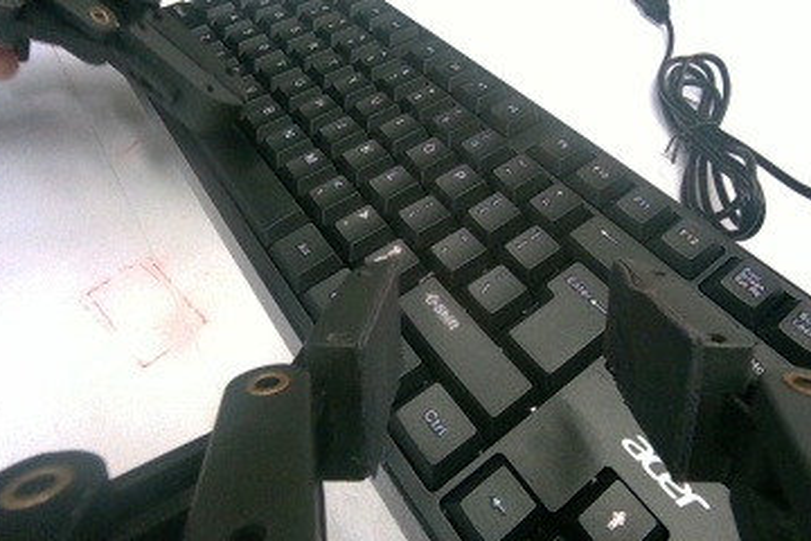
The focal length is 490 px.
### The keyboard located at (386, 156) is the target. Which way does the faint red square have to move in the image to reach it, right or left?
right

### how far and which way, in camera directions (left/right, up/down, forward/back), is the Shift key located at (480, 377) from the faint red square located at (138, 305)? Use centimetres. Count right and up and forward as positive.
[11.7, -1.6, -3.8]

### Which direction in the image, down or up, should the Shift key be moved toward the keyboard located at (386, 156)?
up

